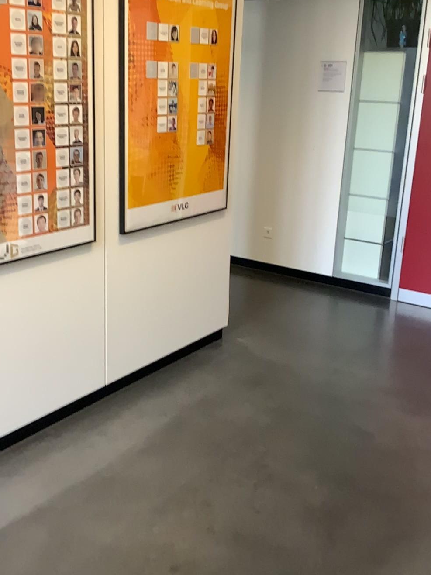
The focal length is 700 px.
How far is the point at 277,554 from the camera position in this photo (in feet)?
8.04

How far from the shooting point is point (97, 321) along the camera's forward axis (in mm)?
3356

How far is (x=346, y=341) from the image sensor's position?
443cm

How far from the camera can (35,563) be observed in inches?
91.8

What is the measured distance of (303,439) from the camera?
10.6 ft

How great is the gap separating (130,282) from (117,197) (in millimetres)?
467

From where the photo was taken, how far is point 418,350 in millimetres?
4328

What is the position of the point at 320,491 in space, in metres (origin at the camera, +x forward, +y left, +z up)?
(2.82, -0.42, -0.81)

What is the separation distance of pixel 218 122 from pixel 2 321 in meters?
1.64

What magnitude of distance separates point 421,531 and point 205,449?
3.10 feet

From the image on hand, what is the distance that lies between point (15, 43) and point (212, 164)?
57.7 inches

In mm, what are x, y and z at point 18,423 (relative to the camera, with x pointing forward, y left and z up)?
(3037, 861, -593)

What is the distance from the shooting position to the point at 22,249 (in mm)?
2826

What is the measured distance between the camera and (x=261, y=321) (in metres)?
4.69

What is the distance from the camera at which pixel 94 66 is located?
9.77 ft

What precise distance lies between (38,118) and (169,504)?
1.60m

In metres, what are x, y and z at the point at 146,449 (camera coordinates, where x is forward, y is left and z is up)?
(3.06, 0.30, -0.71)
